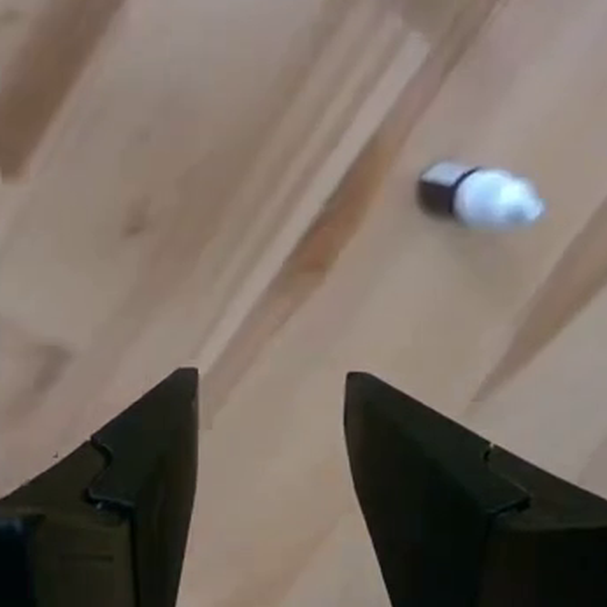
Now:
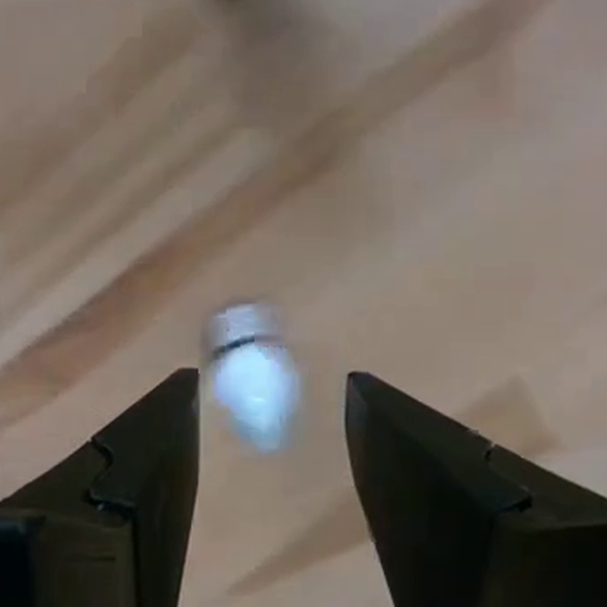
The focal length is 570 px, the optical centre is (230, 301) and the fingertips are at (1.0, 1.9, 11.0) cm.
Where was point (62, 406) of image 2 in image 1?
[328, 287]
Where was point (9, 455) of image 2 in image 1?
[299, 340]
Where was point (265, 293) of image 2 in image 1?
[454, 148]
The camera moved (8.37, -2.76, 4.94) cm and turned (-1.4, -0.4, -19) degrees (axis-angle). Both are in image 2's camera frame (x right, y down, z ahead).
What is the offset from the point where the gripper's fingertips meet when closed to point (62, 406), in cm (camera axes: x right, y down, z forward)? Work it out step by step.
Same point in image 1: (328, 287)
Lens distortion: small
With the camera's turn undone = (328, 287) rotated by (1.4, 0.4, 19) degrees = (334, 307)
Parallax in x = 334 - 62 = 272 px
Pixels from centre = 334 - 230 = 104 px
Depth = (focal length * move right - pixels from centre * move ahead) / parallax = (570 * 8.37 - 104 * 4.94) / 272 = (4770.9 - 513.76) / 272 = 4257.14 / 272 = 15.7 cm
Right of the camera = (x - centre x) * depth / focal length = (62 - 230) * 15.7 / 570 = -4.6 cm
Down from the camera = (y - centre y) * depth / focal length = (406 - 301) * 15.7 / 570 = 2.9 cm
Offset = (right, down, depth) - fingertips = (-4.6, 2.9, 15.7) - (1.0, 1.9, 11.0) = (-5.6, 1.0, 4.7) cm
Would the fingertips close on that exact spot? no
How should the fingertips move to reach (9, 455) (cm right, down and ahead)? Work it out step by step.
Same point in image 1: (299, 340)
Lens distortion: small
With the camera's turn undone = (299, 340) rotated by (1.4, 0.4, 19) degrees = (289, 347)
Parallax in x = 289 - 9 = 280 px
Pixels from centre = 289 - 230 = 59 px
Depth = (focal length * move right - pixels from centre * move ahead) / parallax = (570 * 8.37 - 59 * 4.94) / 280 = (4770.9 - 291.46) / 280 = 4479.44 / 280 = 16.0 cm
Right of the camera = (x - centre x) * depth / focal length = (9 - 230) * 16.0 / 570 = -6.2 cm
Down from the camera = (y - centre y) * depth / focal length = (455 - 301) * 16.0 / 570 = 4.3 cm
Offset = (right, down, depth) - fingertips = (-6.2, 4.3, 16.0) - (1.0, 1.9, 11.0) = (-7.2, 2.4, 5.0) cm
Would the fingertips close on that exact spot? no
